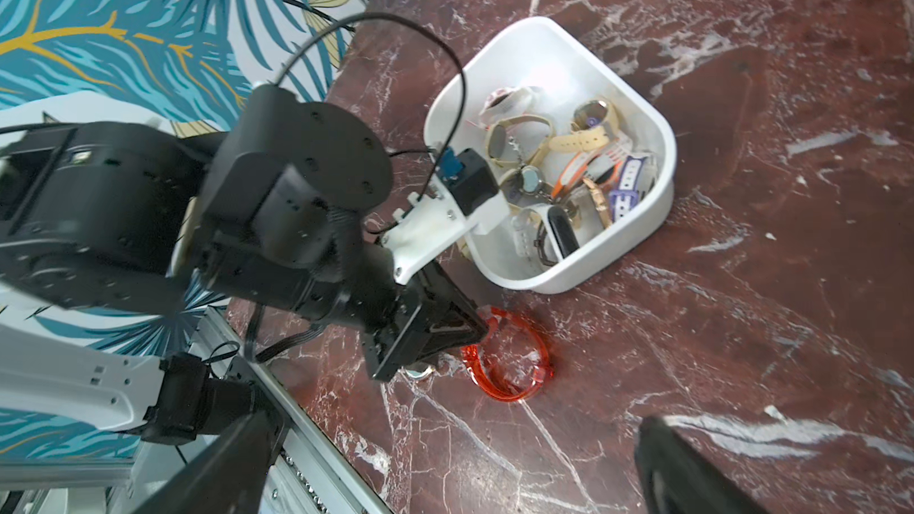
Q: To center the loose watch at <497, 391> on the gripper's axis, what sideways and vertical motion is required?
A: 4.3 centimeters to the right, then 17.5 centimeters down
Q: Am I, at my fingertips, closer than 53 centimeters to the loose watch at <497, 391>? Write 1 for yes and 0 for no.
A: 1
